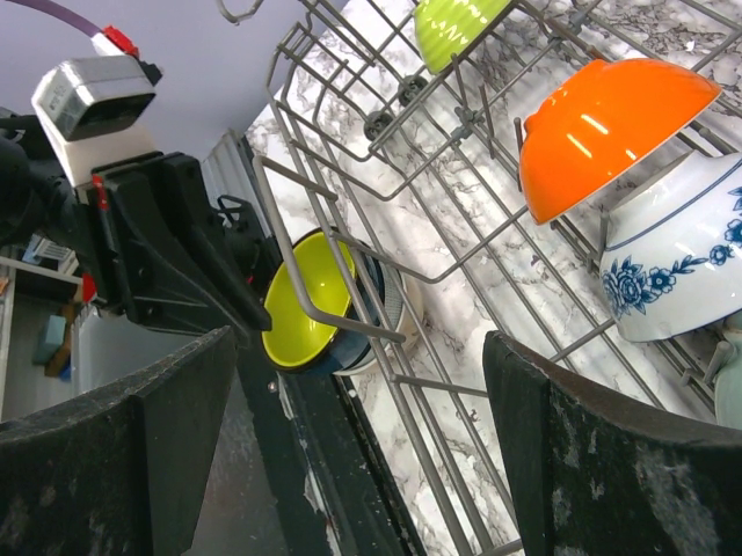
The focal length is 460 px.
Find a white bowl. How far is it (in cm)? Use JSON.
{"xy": [670, 263], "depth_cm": 19.5}
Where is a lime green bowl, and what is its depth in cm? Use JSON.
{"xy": [446, 23], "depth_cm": 35.8}
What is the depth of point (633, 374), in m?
0.301
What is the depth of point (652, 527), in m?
0.061
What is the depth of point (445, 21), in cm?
35.8
